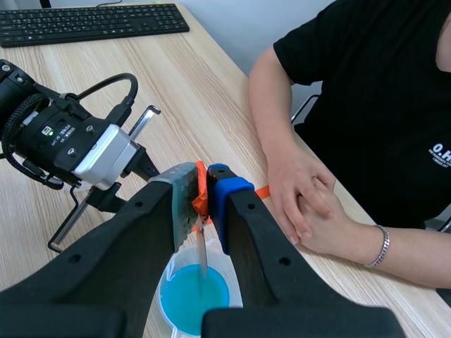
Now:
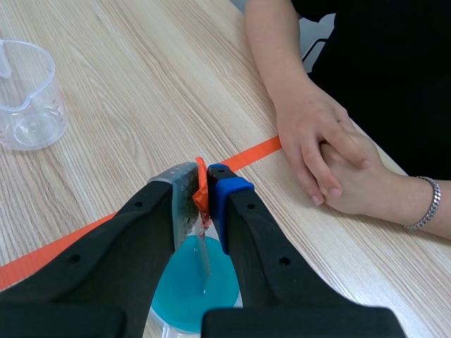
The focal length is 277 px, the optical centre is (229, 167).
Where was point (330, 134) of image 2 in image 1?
[304, 189]
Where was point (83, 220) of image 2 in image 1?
hidden
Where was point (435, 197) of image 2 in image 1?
[385, 242]
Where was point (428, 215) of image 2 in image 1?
[380, 257]
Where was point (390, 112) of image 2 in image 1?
[363, 167]
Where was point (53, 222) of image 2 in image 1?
hidden
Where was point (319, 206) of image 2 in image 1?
[297, 245]
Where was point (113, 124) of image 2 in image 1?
hidden
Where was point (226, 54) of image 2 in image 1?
[231, 114]
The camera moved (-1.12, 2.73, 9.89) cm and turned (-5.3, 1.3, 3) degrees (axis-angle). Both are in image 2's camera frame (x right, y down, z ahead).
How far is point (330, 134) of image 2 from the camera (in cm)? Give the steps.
Match in image 1: (304, 189)
Lens distortion: small
Corrected for the turn = (304, 189) rotated by (5.3, -1.3, -3) degrees = (297, 160)
Parallax in x = 297 - 330 = -33 px
Pixels from centre = 297 - 229 = 68 px
Depth = (focal length * move right - pixels from centre * move ahead) / parallax = (277 * (-1.12) - 68 * 9.89) / (-33) = (-310.24 - 672.52) / (-33) = -982.76 / (-33) = 29.8 cm
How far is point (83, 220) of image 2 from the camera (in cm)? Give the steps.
Match in image 1: hidden, so can't triangulate
Depth ≈ 28.3 cm
